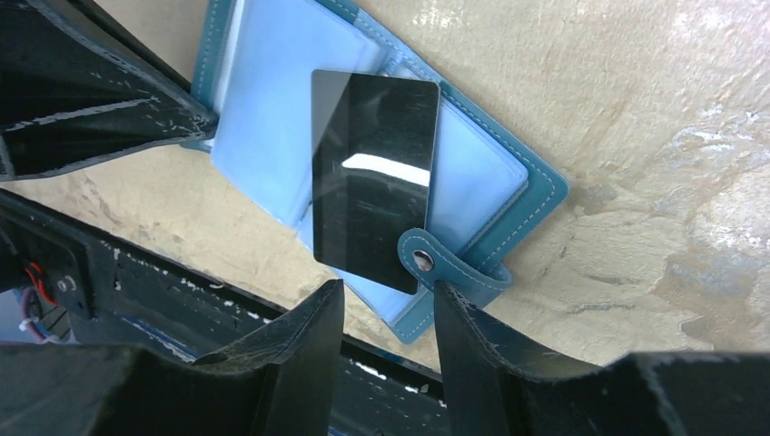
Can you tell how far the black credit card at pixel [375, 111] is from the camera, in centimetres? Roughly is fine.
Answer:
14 cm.
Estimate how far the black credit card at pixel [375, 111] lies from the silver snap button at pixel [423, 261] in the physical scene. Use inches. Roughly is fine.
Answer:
2 in.
